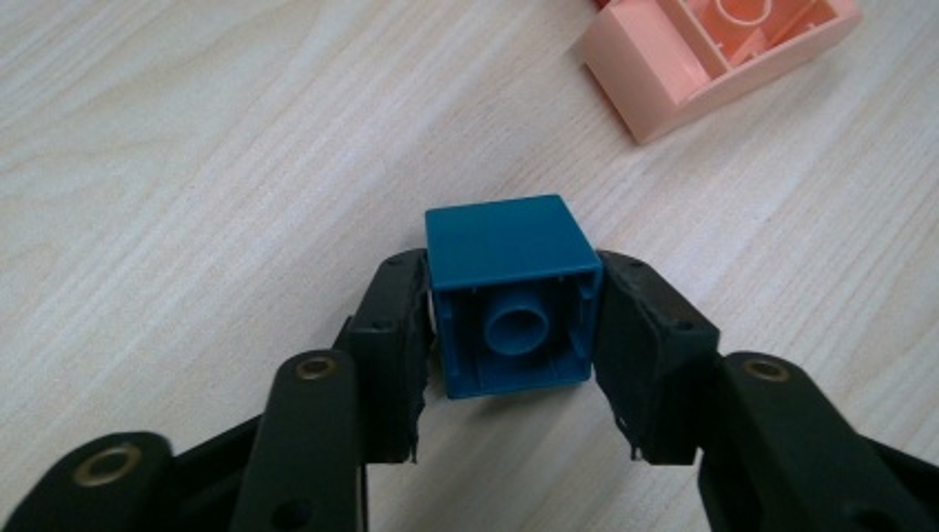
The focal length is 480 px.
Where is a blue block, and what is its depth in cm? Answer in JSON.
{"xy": [517, 269], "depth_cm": 8.2}
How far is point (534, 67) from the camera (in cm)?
13.2
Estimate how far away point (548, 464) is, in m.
0.110
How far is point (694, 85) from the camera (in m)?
0.110
